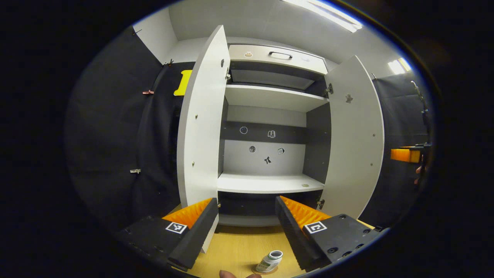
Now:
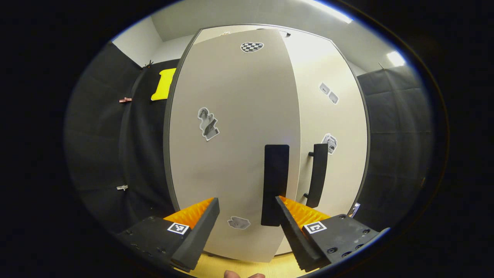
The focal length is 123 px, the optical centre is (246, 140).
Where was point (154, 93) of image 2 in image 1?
[176, 89]
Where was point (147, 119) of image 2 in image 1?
[168, 112]
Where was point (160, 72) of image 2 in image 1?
[182, 72]
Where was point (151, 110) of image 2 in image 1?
[172, 104]
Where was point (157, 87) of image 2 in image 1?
[179, 85]
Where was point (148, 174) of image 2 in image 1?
[163, 159]
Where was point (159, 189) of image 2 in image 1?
[172, 174]
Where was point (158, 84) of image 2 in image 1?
[180, 82]
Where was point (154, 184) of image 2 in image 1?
[167, 169]
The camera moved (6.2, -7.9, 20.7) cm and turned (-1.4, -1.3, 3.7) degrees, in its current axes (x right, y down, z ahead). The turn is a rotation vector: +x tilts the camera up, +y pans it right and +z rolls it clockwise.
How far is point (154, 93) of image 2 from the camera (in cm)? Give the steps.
Match in image 1: (176, 89)
Lens distortion: too large to triangulate
Estimated depth ≈ 67.6 cm
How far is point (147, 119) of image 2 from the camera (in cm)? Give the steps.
Match in image 1: (168, 112)
Lens distortion: too large to triangulate
Estimated depth ≈ 67.0 cm
